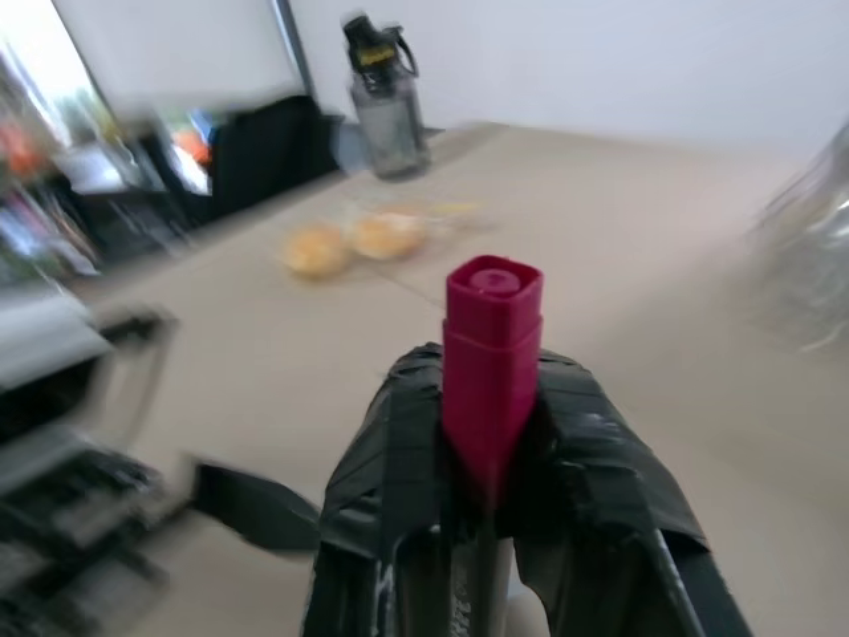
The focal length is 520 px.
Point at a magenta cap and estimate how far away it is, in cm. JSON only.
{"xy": [491, 356], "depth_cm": 5.9}
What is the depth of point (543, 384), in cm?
7.0
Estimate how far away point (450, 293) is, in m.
0.06
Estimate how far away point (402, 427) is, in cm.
6.4
